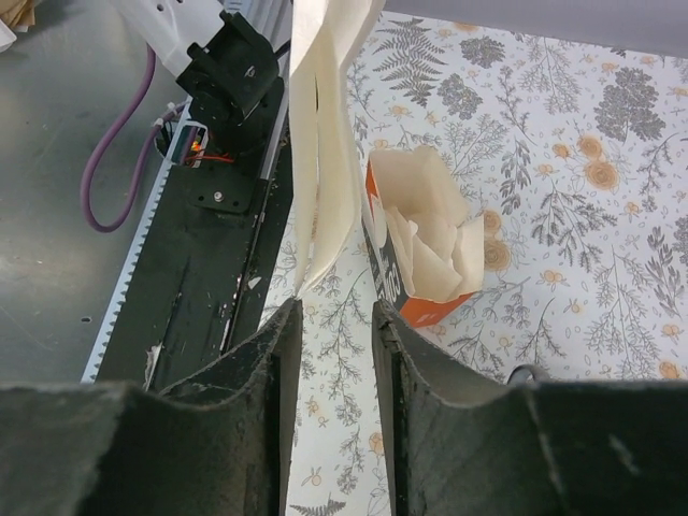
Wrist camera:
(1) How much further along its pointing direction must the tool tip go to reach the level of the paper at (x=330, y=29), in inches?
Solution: Approximately 0.3 in
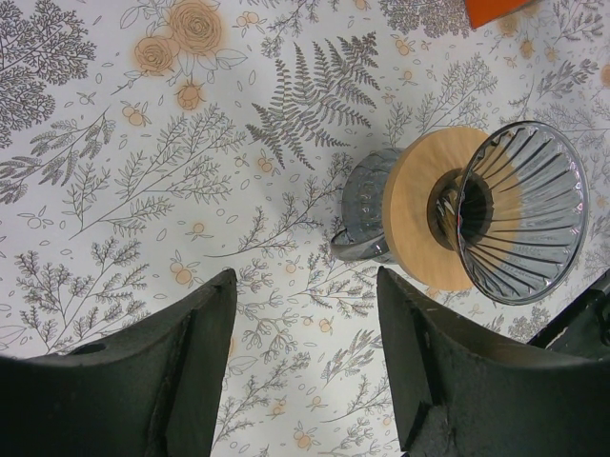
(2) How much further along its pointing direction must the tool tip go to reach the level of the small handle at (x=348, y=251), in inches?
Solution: Approximately 3.9 in
